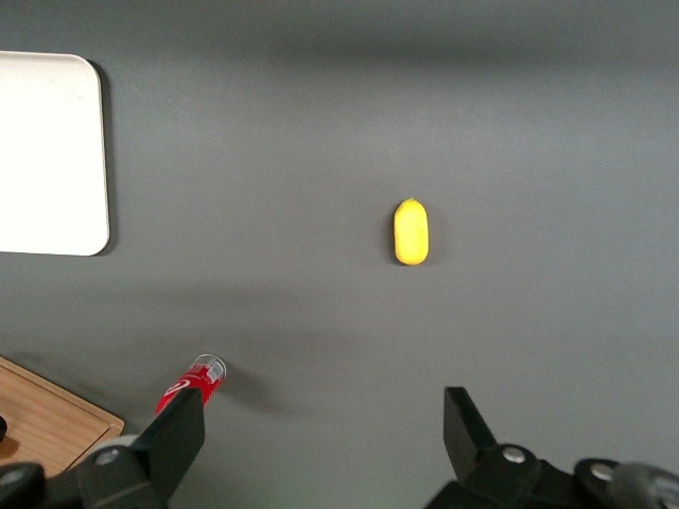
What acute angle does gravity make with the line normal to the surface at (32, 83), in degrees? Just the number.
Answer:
0
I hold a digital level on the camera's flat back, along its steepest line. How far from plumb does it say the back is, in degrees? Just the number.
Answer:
79
